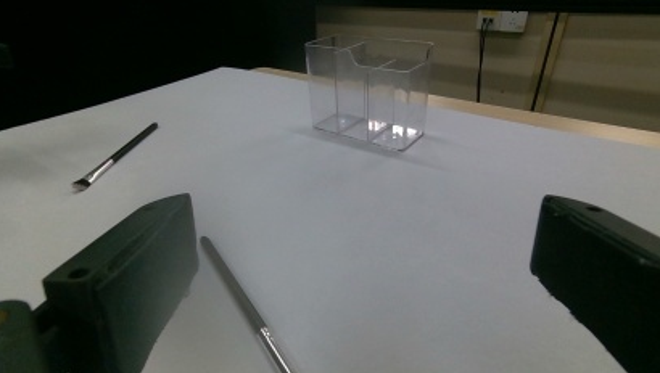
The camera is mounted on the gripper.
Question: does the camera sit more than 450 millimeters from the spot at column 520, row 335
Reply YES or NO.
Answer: NO

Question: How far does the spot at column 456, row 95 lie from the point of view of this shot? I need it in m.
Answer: Roughly 1.513 meters from the viewpoint.

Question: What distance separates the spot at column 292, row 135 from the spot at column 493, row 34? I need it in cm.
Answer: About 124.3 centimeters apart.

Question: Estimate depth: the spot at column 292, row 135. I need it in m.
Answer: Maybe 0.417 meters.

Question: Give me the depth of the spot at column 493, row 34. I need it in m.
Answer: I'd say 1.323 meters.

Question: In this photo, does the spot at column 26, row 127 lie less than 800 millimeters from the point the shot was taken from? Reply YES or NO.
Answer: YES

